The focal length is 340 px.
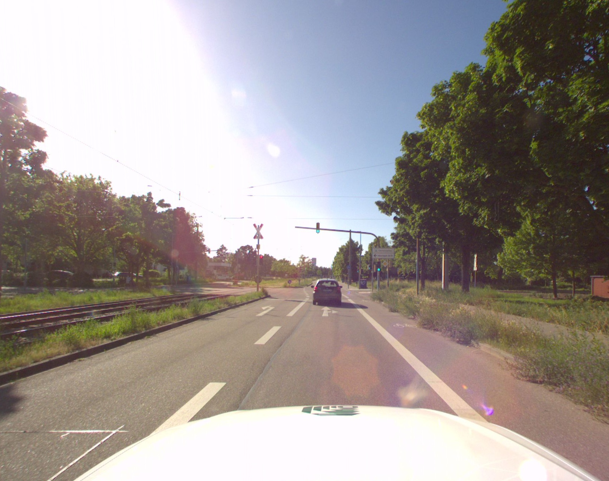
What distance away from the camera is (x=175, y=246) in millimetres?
65064

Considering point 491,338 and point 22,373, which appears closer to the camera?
point 22,373

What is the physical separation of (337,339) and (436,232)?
13.1 meters

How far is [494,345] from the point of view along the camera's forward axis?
21.9 feet

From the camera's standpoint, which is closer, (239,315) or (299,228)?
(239,315)

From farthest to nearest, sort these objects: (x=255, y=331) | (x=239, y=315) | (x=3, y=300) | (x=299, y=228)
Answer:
(x=299, y=228), (x=3, y=300), (x=239, y=315), (x=255, y=331)

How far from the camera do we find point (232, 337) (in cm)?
880

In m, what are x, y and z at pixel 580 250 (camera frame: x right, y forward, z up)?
(22.74, 26.94, -0.81)

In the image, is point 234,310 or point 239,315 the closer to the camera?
point 239,315

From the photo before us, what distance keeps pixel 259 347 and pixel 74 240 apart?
159 feet

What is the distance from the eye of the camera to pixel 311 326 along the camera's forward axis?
1075cm

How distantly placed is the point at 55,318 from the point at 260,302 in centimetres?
1066

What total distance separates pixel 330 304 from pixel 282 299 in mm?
5470

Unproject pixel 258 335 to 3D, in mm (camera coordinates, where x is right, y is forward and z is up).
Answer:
(-1204, 9123, -2531)

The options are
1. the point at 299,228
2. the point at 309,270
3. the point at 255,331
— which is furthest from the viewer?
the point at 309,270

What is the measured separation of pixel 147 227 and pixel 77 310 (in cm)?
1202

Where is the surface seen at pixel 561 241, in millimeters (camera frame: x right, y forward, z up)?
(20959, 26821, -133)

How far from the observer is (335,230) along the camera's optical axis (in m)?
28.7

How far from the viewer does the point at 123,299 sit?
2177cm

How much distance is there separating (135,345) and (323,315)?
7.68 meters

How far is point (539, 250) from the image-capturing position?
88.3 ft

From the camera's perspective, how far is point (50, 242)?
45118 mm

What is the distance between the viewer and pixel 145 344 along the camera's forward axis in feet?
26.1
